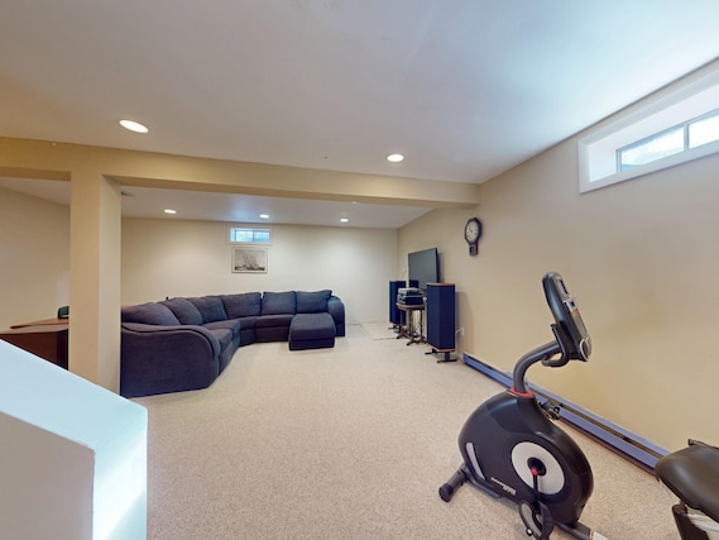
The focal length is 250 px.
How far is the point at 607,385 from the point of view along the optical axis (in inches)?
75.4

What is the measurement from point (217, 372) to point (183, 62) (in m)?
2.88

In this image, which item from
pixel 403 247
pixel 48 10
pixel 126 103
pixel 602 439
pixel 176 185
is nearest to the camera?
pixel 48 10

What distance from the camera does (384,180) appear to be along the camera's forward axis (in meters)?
2.81

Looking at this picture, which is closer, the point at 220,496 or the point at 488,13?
the point at 488,13

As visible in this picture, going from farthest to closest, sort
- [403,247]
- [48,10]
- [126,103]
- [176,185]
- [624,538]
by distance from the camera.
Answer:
[403,247] > [176,185] > [126,103] > [624,538] > [48,10]

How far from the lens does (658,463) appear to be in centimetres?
102

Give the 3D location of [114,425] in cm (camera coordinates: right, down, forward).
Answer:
(-57, 36, 55)

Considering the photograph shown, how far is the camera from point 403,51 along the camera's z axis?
1262mm

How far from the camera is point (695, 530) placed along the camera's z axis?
91 centimetres

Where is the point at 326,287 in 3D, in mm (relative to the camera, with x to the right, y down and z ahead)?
(-786, 408, 5702)

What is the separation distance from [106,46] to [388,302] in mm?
5585

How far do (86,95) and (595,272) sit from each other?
370 cm

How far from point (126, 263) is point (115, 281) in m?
3.28

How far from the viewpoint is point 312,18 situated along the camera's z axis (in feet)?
3.57

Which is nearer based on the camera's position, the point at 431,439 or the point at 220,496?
the point at 220,496

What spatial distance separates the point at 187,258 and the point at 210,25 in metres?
4.78

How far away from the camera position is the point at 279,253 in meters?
5.37

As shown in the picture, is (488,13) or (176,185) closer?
(488,13)

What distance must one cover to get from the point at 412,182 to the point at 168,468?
127 inches

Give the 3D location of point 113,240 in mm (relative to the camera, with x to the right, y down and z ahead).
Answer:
(-2259, -265, 2174)

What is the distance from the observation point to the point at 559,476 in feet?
4.13

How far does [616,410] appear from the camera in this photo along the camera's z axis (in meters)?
1.86
